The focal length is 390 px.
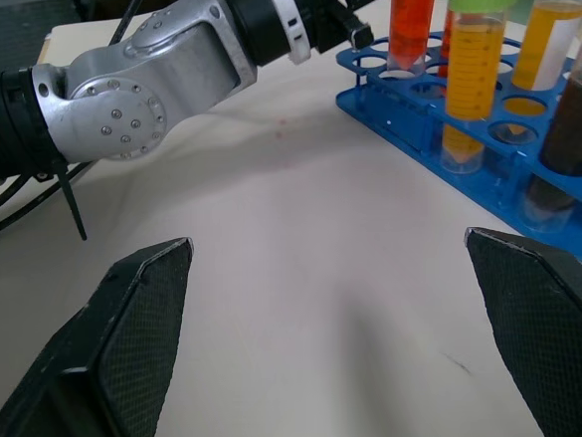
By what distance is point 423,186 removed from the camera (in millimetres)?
275

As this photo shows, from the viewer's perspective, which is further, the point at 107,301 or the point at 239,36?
the point at 239,36

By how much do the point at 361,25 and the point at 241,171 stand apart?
0.131m

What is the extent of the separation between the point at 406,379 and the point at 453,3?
18.7 cm

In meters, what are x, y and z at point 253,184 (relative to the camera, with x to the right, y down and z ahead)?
(-0.027, -0.024, 0.285)

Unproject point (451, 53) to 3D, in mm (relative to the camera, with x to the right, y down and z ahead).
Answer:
(89, -92, 219)

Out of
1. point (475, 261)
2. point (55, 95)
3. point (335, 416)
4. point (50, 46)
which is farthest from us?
point (50, 46)

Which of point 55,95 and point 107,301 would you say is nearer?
point 107,301

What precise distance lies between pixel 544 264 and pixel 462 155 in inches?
7.79

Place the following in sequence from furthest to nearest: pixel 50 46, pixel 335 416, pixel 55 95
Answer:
pixel 50 46
pixel 55 95
pixel 335 416

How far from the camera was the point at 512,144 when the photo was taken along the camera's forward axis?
21.9cm

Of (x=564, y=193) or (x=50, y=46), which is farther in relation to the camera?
(x=50, y=46)

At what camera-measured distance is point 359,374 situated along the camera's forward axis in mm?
174

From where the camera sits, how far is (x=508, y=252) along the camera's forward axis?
0.270ft

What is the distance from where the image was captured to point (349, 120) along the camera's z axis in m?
0.344

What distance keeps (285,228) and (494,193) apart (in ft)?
0.440

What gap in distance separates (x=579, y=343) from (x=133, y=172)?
0.301 metres

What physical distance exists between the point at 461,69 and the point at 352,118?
0.440 feet

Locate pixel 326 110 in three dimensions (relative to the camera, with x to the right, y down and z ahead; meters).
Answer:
(0.033, -0.098, 0.360)

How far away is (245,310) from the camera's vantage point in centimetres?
20.3

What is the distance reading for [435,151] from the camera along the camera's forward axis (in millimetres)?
279

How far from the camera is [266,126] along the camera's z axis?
34.5cm

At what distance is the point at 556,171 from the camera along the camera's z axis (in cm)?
19.5
